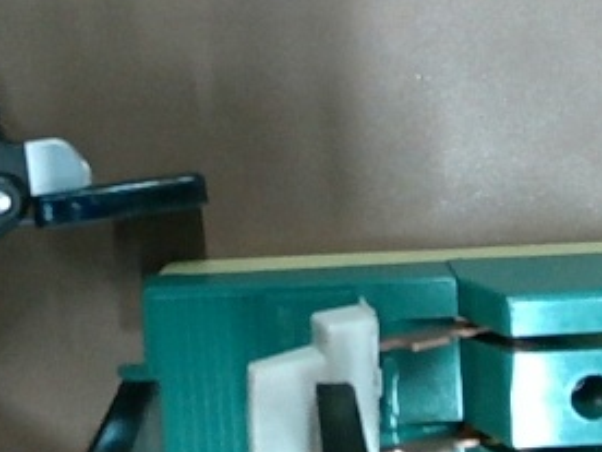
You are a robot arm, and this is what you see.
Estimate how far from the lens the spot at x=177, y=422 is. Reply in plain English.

It's about 0.185 m away.

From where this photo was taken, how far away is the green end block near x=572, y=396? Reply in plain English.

Close to 0.169 m.

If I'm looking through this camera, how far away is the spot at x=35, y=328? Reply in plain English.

Roughly 0.217 m from the viewpoint.

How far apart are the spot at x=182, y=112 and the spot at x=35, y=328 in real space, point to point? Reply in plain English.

Around 0.067 m.

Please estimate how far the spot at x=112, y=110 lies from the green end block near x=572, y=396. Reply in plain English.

roughly 0.124 m

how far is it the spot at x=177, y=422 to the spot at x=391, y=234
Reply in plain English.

My estimate is 0.068 m.

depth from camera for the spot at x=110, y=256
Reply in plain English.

It's about 0.214 m away.

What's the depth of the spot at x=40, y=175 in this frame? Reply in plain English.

Around 0.187 m.

